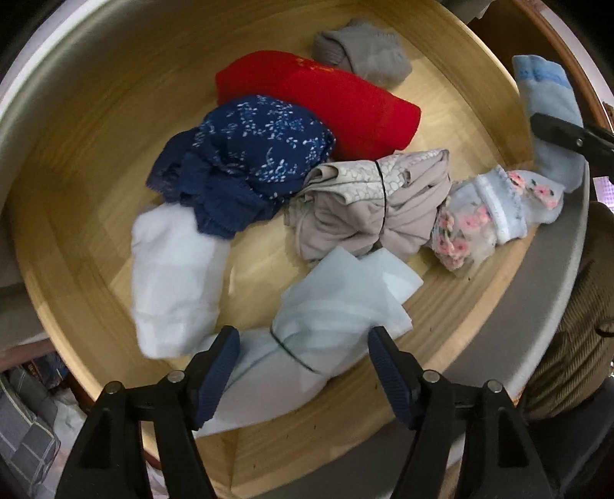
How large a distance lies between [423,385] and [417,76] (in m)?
0.253

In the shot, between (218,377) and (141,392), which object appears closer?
(141,392)

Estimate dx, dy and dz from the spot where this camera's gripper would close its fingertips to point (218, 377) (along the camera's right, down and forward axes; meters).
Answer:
(-0.034, 0.012, -0.047)

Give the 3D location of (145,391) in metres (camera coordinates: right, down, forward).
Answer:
(-0.059, 0.048, 0.064)

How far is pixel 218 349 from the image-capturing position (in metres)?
0.090

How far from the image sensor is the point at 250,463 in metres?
0.131

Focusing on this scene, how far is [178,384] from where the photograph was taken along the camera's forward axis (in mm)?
67

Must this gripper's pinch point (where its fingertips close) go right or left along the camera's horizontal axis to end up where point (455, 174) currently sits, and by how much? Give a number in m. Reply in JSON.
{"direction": "right", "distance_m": 0.137}

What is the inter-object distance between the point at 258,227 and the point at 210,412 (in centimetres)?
11.5

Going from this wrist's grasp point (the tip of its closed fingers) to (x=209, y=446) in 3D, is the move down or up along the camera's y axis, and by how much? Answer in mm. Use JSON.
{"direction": "down", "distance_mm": 106}

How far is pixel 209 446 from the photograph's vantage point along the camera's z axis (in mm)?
131

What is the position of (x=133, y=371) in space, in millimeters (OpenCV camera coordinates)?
(-121, 77, 123)

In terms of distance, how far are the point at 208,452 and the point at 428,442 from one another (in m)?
0.163

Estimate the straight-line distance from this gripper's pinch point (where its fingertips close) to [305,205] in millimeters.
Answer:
73

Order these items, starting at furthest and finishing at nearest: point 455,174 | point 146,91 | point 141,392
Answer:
1. point 455,174
2. point 146,91
3. point 141,392

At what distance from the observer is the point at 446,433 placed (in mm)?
44

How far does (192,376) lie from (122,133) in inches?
7.19

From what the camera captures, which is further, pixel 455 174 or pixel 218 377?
pixel 455 174

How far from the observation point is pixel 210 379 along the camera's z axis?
2.97 inches

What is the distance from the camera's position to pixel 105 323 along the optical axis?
126 millimetres

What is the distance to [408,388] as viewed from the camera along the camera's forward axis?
0.219ft

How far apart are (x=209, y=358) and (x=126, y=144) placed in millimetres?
166

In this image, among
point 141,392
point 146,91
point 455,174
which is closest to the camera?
point 141,392

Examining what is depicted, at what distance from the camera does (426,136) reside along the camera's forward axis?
16.3cm

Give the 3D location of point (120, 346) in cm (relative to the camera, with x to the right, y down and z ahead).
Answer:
(-13.5, 6.0, 12.7)

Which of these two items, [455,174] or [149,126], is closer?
[149,126]

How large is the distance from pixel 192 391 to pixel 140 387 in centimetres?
2.5
